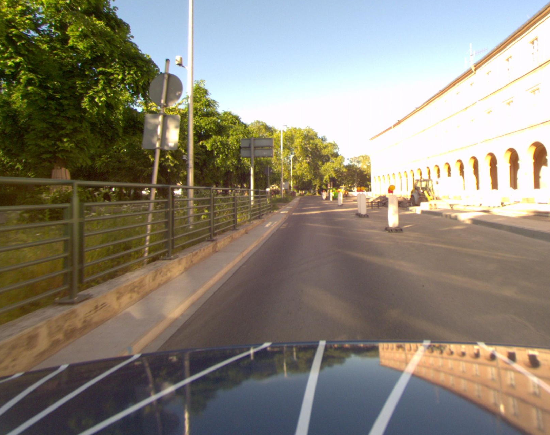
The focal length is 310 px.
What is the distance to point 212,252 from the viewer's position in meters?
7.12

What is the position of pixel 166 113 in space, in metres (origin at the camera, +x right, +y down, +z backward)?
(-1.72, -1.72, -5.25)

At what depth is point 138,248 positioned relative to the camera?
564 cm

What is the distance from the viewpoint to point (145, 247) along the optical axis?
16.0ft

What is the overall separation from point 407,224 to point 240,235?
272 inches

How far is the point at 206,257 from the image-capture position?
22.3 ft

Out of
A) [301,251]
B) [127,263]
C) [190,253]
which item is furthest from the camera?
[301,251]

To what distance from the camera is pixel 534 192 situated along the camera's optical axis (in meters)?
21.1

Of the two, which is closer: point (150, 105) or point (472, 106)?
point (150, 105)

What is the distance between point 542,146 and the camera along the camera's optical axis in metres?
20.7

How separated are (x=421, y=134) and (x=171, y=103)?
4540cm

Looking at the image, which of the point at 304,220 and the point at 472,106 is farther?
the point at 472,106

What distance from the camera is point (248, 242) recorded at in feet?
30.1

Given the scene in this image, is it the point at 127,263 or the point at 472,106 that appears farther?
the point at 472,106

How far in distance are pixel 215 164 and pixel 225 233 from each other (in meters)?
18.1

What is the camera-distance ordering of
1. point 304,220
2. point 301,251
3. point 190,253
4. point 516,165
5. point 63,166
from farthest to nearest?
point 516,165 > point 304,220 > point 63,166 > point 301,251 > point 190,253

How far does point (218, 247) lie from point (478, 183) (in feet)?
120

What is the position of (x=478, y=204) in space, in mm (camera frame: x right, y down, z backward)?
(15905, -931, -21886)

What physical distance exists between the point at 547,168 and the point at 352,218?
20.6m

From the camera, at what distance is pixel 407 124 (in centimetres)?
4788

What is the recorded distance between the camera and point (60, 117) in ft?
41.8

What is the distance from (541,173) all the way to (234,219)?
27362mm

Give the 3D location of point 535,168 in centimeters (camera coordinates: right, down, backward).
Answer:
(2317, -417, -2381)
